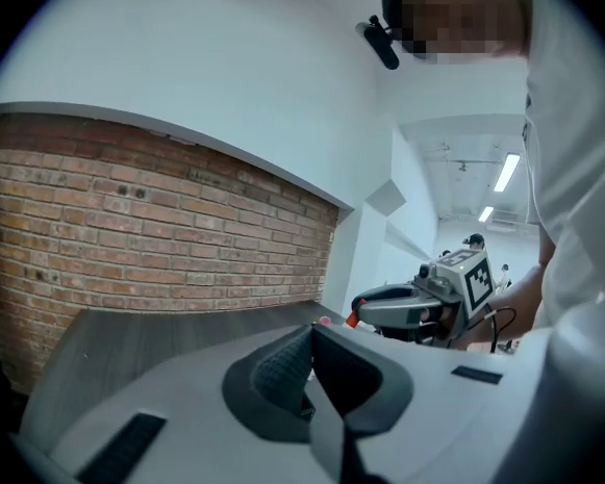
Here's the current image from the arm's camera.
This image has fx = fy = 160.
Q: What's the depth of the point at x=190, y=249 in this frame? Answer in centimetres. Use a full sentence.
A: The depth of the point at x=190, y=249 is 53.6 centimetres.
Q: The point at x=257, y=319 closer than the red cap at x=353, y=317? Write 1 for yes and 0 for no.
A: 0
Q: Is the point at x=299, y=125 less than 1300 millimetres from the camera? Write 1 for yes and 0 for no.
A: 1
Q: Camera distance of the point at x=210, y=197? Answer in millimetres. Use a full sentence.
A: The point at x=210, y=197 lies at roughly 564 millimetres from the camera.
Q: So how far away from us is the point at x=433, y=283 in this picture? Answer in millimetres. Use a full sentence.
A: In this image, the depth of the point at x=433, y=283 is roughly 175 millimetres.
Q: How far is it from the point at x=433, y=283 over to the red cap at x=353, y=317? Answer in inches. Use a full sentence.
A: The real-world distance between the point at x=433, y=283 and the red cap at x=353, y=317 is approximately 4.9 inches.
